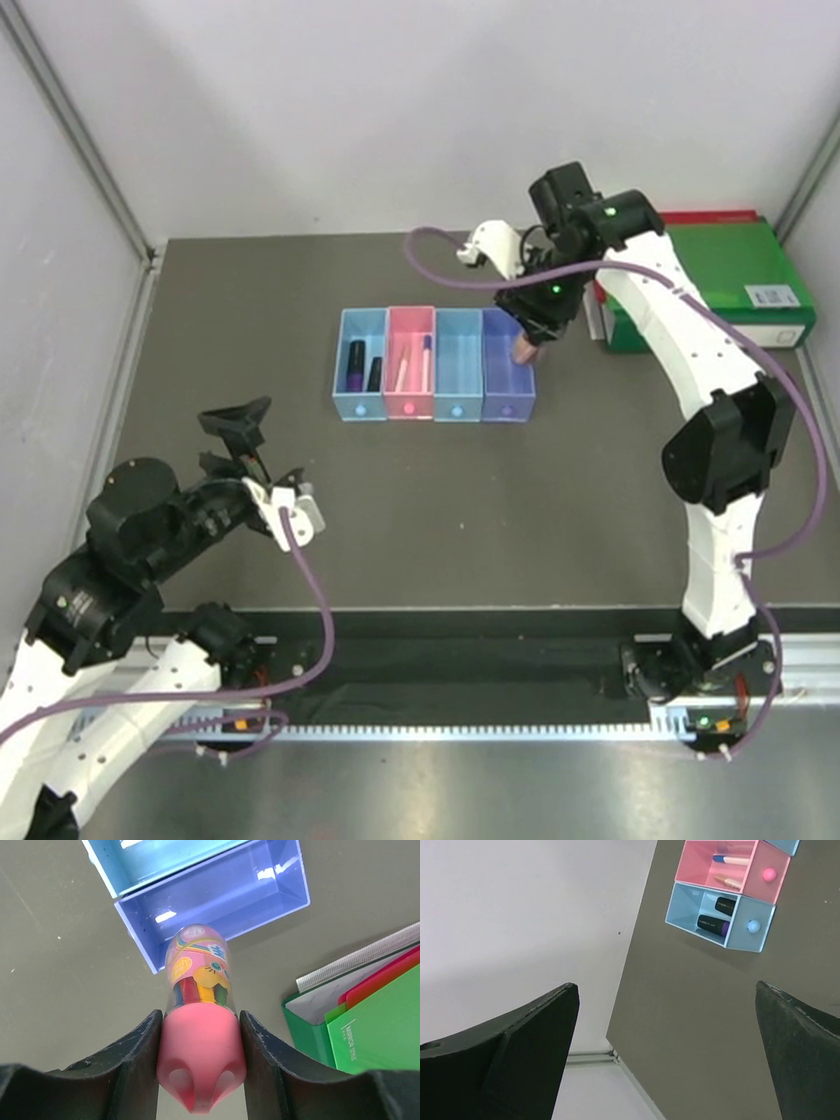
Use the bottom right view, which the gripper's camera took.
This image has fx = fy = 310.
| distance, fingertips to the pink box @ x=733, y=871 | 41.9 cm |
